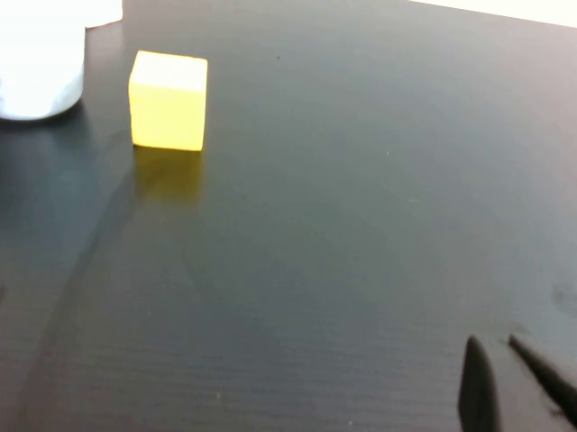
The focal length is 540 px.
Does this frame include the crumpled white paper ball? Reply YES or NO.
NO.
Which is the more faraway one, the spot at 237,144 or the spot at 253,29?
The spot at 253,29.
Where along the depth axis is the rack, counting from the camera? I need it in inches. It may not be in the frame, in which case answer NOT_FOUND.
NOT_FOUND
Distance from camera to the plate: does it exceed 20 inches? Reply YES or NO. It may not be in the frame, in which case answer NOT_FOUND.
NOT_FOUND
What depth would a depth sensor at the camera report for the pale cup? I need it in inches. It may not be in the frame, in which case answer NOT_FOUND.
9.8 inches.
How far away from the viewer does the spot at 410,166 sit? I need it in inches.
10.7 inches.
